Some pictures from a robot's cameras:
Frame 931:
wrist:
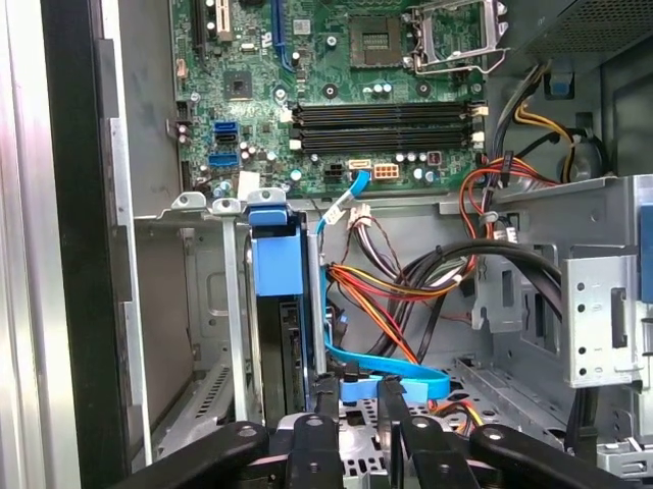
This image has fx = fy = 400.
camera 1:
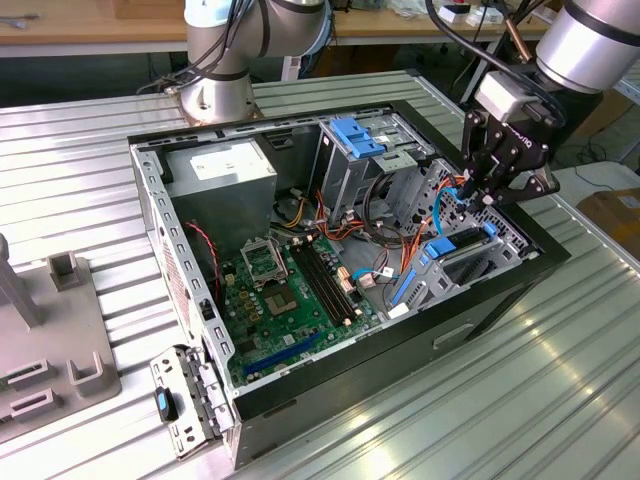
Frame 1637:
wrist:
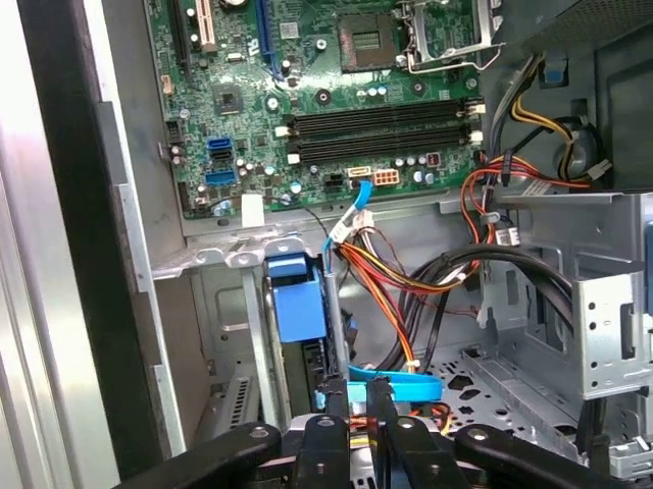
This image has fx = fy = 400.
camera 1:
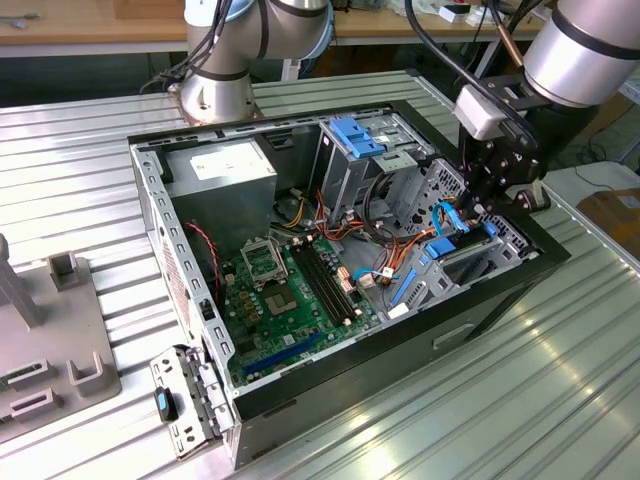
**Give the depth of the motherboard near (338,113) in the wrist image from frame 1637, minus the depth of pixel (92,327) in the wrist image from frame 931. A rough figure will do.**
15 centimeters.

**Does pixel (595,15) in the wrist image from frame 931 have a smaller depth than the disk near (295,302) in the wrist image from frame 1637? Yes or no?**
No.

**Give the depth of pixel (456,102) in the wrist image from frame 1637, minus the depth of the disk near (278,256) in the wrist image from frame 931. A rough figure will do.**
14 centimeters.

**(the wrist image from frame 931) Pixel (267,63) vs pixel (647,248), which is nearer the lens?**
Pixel (647,248).

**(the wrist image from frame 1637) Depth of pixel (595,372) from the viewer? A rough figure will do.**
20 centimeters.

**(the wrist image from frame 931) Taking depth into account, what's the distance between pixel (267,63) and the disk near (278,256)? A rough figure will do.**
20 centimeters.

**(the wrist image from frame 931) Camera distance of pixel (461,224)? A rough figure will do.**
34 centimeters.

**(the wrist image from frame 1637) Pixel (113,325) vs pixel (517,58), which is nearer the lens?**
Pixel (113,325).

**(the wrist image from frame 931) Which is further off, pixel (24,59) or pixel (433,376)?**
Pixel (24,59).

